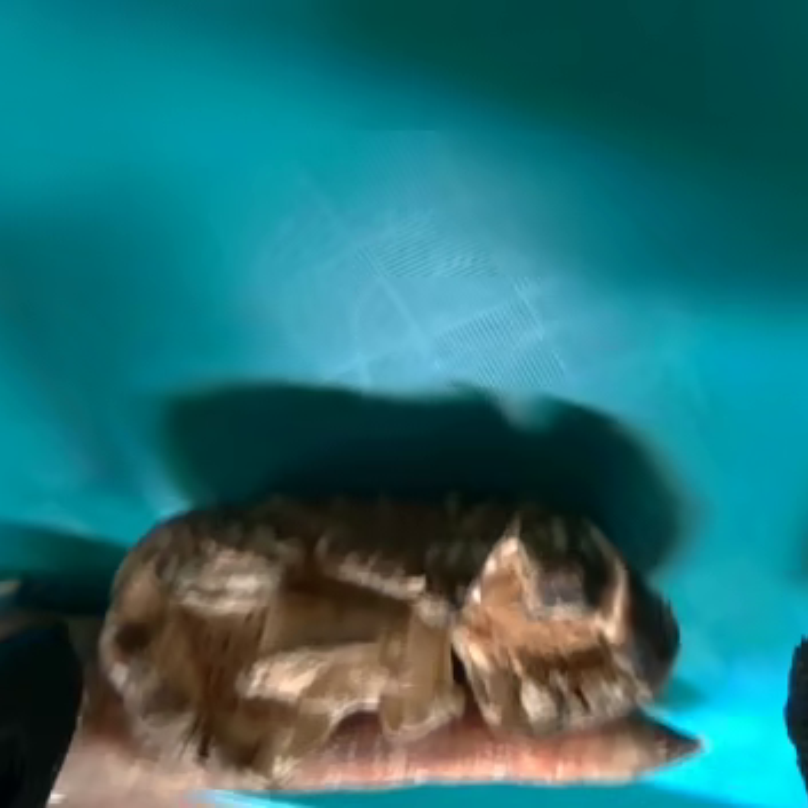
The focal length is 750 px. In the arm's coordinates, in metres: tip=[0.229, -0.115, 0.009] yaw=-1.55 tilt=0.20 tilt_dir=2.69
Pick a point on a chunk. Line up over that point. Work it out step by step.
Chunk: at (390, 637)
Going straight down, the gripper lands at: (429, 661)
Error right in the picture ≈ -0.005 m
Error up in the picture ≈ 0.006 m
Picture right, in the arm's axes = (cos(yaw), sin(yaw)) = (cos(-1.55), sin(-1.55)) = (0.021, -1.000)
Picture up, in the arm's axes = (-sin(yaw), cos(yaw)) = (1.000, 0.021)
Move = error right × picture right + error up × picture up = -0.005 × (0.021, -1.000) + 0.006 × (1.000, 0.021) = (0.006, 0.005) m
Target = tip + move = (0.229, -0.115) + (0.006, 0.005) = (0.235, -0.110) m
Distance to move = √(0.006² + 0.005²) = 0.008 m
Lined up already (within 0.02 m)? 0.008 < 0.02, so yes
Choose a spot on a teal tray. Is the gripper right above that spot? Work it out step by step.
Teal tray: at (619, 259)
Going straight down, the gripper lands at: (429, 661)
Error right in the picture ≈ 0.018 m
Error up in the picture ≈ 0.050 m
Picture right, in the arm's axes = (cos(yaw), sin(yaw)) = (cos(-1.55), sin(-1.55)) = (0.021, -1.000)
Picture up, in the arm's axes = (-sin(yaw), cos(yaw)) = (1.000, 0.021)
Move = error right × picture right + error up × picture up = 0.018 × (0.021, -1.000) + 0.050 × (1.000, 0.021) = (0.050, -0.017) m
Target = tip + move = (0.229, -0.115) + (0.050, -0.017) = (0.279, -0.132) m
Distance to move = √(0.050² + (-0.017)²) = 0.053 m
Lined up (within 0.02 m)? 0.053 ≥ 0.02, so no
